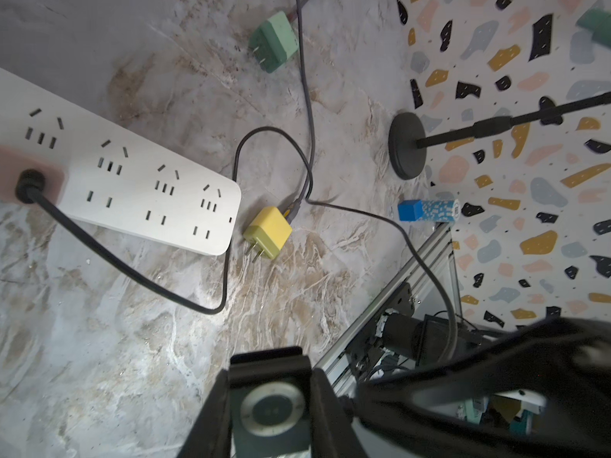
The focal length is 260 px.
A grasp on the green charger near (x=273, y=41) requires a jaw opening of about 0.053 m.
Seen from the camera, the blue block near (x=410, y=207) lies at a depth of 0.492 m.
